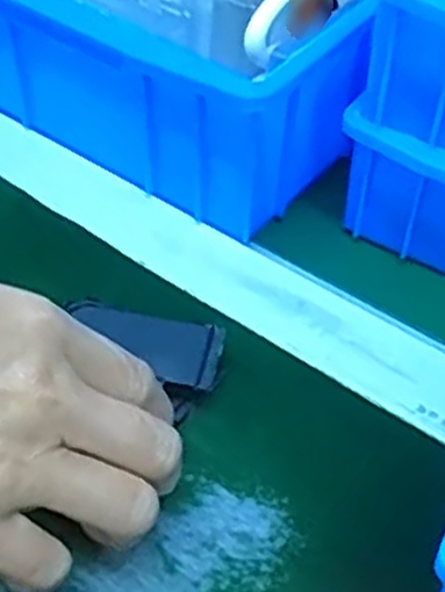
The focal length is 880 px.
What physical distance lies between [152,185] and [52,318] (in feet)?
0.54

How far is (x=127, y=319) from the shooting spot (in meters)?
0.34

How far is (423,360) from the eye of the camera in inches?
13.93

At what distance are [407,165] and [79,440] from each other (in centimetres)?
17.9

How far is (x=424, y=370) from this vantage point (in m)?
0.35

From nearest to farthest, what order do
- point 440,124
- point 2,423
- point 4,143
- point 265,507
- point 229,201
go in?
1. point 2,423
2. point 265,507
3. point 440,124
4. point 229,201
5. point 4,143

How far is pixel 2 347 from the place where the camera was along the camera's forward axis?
0.764ft

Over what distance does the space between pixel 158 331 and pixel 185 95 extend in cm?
9.3

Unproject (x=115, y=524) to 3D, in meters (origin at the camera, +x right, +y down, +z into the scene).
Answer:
(-0.030, 0.064, 0.244)

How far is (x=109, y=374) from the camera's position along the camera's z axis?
0.26 metres

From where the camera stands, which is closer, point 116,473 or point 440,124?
point 116,473

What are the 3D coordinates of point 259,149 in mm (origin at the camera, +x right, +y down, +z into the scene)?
(15, -58, 354)

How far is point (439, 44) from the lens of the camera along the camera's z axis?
311mm

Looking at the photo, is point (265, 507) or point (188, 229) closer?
point (265, 507)

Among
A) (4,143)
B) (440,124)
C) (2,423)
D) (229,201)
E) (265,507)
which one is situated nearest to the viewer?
(2,423)

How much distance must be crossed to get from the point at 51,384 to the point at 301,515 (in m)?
0.11

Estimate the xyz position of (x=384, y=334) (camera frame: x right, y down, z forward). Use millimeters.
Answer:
(66, 16, 361)

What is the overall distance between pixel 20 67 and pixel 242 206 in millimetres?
133

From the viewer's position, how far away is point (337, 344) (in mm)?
348

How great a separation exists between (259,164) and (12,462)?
178 millimetres

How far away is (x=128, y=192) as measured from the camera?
40.7cm

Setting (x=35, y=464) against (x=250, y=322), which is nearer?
(x=35, y=464)

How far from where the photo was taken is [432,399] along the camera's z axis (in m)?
0.33
